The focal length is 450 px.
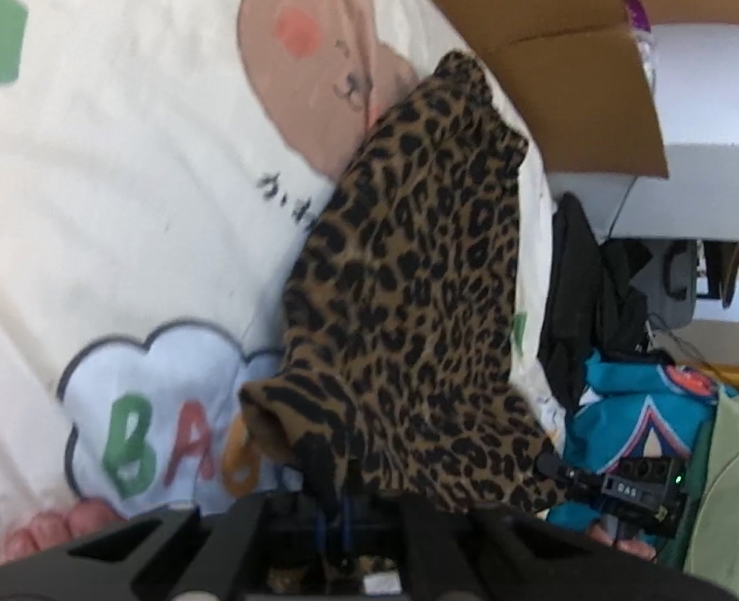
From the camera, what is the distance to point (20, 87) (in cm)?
13.4

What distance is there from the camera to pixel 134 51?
178 millimetres

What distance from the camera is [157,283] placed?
193mm

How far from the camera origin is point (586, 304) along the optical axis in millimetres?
705

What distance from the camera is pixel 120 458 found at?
0.17 m

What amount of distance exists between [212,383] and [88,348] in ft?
0.22

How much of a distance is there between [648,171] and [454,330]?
442 millimetres

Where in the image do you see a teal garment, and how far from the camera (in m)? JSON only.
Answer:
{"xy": [633, 400], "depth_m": 0.656}

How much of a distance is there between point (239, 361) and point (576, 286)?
23.38 inches

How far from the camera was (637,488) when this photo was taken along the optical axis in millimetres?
330

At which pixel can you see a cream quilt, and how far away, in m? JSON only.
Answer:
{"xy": [60, 196], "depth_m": 0.155}

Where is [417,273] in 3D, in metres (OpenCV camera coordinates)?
(0.035, -0.020, 0.326)

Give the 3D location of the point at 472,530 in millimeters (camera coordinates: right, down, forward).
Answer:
(24, 50, 87)

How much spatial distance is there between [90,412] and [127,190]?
0.336 ft

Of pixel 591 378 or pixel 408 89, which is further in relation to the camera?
pixel 591 378

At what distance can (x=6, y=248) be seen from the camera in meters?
0.14

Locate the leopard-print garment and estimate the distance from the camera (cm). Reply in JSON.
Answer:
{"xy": [411, 303], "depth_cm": 32.1}

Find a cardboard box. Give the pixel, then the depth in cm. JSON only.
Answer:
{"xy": [561, 61], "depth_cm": 47.5}

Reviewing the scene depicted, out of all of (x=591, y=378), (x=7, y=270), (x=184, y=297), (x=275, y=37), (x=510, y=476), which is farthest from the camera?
(x=591, y=378)

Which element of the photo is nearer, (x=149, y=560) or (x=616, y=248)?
(x=149, y=560)

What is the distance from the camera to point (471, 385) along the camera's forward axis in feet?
1.26
